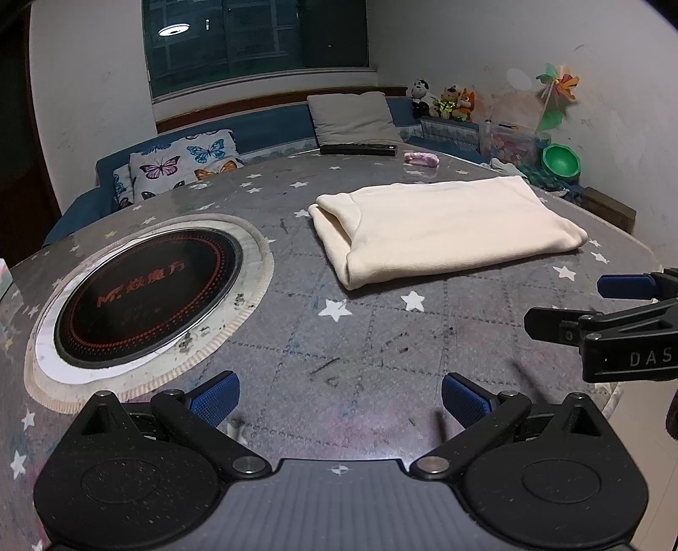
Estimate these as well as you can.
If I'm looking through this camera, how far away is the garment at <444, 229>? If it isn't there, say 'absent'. 27.5 cm
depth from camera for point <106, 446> 5.3 cm
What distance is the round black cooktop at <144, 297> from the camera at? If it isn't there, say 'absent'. 26.7 cm
